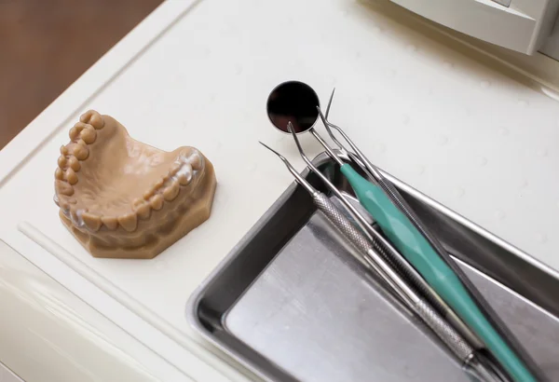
Let me know whether the gum-colored dental cast at pixel 129,190 exceeds 47 mm in width. Write 1 for yes and 0 for no. Answer: 1
What's the actual width across the dental mirror head at pixel 293,106? I need it in millimetres. Answer: 24 mm.
